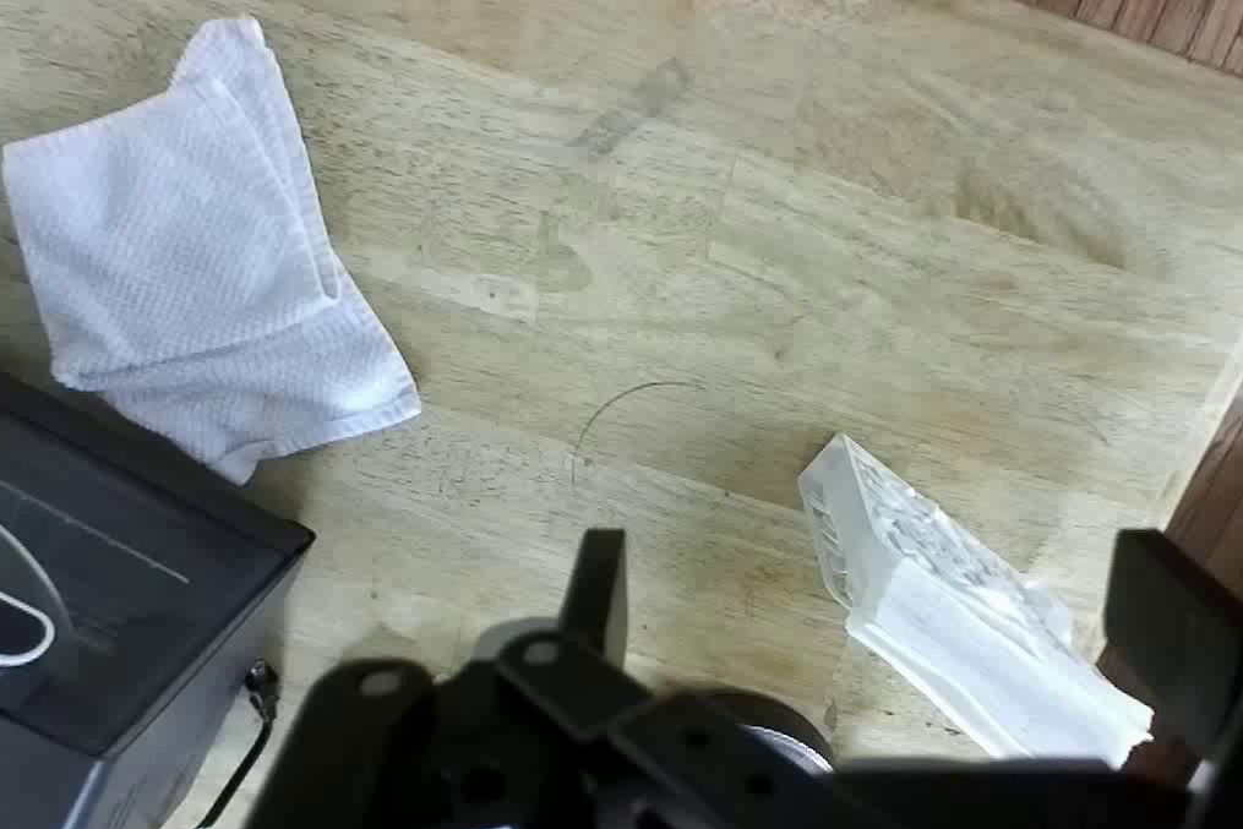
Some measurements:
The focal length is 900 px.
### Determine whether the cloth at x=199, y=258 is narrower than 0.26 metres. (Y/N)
Y

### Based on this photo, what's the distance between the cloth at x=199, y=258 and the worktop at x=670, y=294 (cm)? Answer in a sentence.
Taking depth into account, the cloth at x=199, y=258 and the worktop at x=670, y=294 are 26 centimetres apart.

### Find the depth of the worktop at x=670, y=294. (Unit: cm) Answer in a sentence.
The depth of the worktop at x=670, y=294 is 51 centimetres.

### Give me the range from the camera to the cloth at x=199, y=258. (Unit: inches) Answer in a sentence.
Along the camera's viewing axis, the cloth at x=199, y=258 is 19 inches out.

